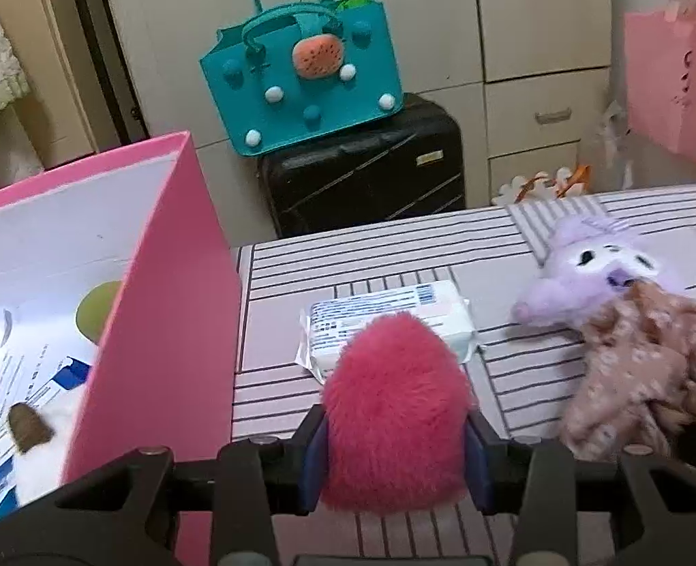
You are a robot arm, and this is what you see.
Input: If you measured straight from the point at (457,217) to the point at (637,213) with a ruler, what would you get? Give it in cm. Digits only.
Output: 13.0
Input: Compare the depth of the point at (155,311) and the point at (416,406); which is closer to the camera?
Output: point at (416,406)
Input: What is the distance between the point at (203,264) and the point at (695,21), measured point to point? Give it in cm. Digits only.
Output: 86.7
Input: the camera and the point at (637,213) less than 70 centimetres apart?
Output: Yep
Input: In this picture, how far from the camera is the point at (222,542)? Give it in cm. Digits only.
Output: 6.5
Input: What's the distance from my viewpoint to the point at (695,21)? Give it in cm. Digits only.
Output: 62.3
